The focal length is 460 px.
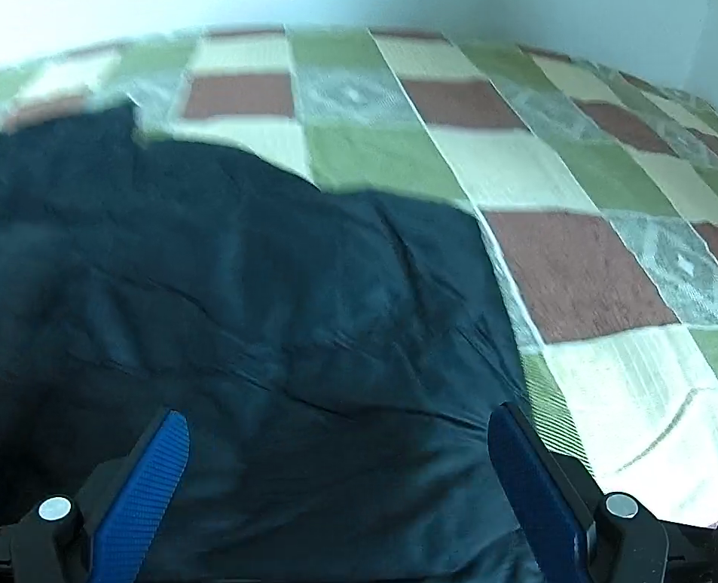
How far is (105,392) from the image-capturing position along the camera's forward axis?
148 millimetres

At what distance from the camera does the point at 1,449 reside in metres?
0.12

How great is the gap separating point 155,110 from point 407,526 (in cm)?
35.9

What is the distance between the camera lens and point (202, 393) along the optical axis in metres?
0.15

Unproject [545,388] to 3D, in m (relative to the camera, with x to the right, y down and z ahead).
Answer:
(0.084, 0.043, 0.192)

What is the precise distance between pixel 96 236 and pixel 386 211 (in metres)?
0.14

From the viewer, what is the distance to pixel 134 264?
0.620 feet

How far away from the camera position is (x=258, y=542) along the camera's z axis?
0.12m

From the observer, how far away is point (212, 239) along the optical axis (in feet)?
0.62

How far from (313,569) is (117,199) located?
202 millimetres

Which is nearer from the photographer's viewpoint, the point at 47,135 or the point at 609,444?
the point at 609,444

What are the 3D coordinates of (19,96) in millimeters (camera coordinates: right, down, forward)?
(-360, -210, 363)

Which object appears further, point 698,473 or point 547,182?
point 547,182

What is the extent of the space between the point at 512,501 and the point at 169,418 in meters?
0.08

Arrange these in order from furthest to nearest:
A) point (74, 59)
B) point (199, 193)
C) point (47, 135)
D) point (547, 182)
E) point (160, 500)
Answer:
point (74, 59)
point (547, 182)
point (47, 135)
point (199, 193)
point (160, 500)

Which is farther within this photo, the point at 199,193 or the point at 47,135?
the point at 47,135

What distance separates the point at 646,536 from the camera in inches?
2.32

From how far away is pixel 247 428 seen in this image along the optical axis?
14.5 centimetres

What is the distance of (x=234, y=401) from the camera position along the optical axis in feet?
0.50

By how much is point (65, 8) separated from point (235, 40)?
27.4 cm

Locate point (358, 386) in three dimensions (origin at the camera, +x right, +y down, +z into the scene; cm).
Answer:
(0.0, 3.3, 15.7)

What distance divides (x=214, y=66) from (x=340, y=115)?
16.3 cm

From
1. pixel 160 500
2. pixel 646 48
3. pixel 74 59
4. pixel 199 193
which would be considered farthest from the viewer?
pixel 646 48
